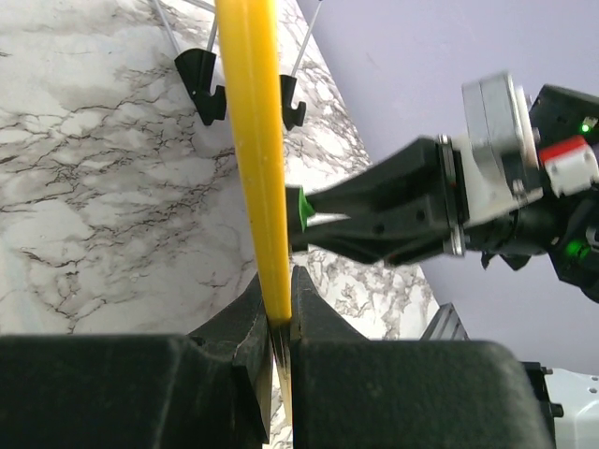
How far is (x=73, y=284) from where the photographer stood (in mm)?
209

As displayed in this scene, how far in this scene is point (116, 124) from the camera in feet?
0.899

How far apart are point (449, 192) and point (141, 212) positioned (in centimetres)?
20.9

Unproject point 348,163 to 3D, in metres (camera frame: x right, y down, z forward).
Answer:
(0.076, -0.107, 0.599)

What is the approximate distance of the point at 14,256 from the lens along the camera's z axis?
19.2cm

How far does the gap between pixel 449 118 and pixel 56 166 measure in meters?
0.596

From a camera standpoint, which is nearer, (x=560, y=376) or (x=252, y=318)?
(x=252, y=318)

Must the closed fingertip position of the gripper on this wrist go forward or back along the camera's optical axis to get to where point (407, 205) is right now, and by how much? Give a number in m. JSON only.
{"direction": "forward", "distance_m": 0.087}

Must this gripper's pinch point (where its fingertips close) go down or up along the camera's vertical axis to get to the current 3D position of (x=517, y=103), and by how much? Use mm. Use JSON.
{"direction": "up", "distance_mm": 80}

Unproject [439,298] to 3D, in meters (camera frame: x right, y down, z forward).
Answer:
(0.260, 0.132, 0.691)

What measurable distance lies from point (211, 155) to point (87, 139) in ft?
0.369

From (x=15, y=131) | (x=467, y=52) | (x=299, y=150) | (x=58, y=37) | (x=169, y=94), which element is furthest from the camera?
(x=467, y=52)

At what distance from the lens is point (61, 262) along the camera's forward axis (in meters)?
0.208

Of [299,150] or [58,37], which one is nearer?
[58,37]

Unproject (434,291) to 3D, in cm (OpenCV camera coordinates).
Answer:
(25.1, 11.8, 69.1)

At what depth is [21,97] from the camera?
22.7 centimetres

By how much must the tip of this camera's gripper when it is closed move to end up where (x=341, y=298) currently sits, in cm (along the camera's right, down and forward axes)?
(5.1, 6.2, 27.4)

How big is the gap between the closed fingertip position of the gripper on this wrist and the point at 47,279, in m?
0.143

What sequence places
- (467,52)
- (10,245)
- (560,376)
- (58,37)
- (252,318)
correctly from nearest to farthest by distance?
1. (252,318)
2. (10,245)
3. (58,37)
4. (560,376)
5. (467,52)

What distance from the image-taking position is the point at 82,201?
0.232 metres

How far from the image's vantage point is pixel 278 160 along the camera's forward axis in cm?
5.7

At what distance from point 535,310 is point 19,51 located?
74.9 centimetres

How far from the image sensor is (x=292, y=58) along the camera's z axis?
1.936 ft

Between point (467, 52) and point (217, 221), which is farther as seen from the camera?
point (467, 52)

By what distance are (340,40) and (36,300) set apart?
2.262 ft

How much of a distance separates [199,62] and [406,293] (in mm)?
436

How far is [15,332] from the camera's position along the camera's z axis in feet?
0.590
